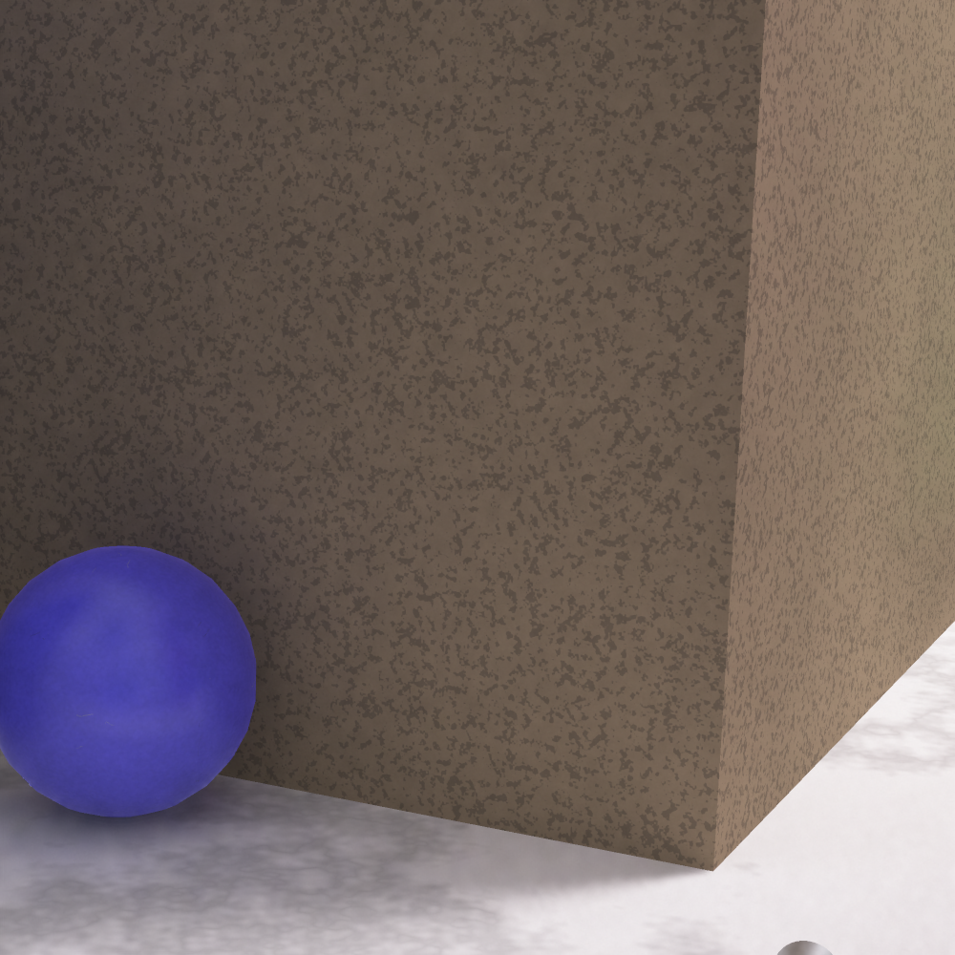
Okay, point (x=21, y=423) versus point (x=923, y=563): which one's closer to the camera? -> point (x=21, y=423)
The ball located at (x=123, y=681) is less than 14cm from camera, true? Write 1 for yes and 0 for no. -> 0
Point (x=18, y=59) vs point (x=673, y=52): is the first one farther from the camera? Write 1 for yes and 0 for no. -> 1
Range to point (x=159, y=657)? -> 30.4cm
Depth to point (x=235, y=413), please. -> 33.3cm
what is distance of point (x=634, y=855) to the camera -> 31.4cm
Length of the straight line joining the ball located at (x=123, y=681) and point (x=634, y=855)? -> 8.3cm
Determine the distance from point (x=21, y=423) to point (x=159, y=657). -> 6.7cm
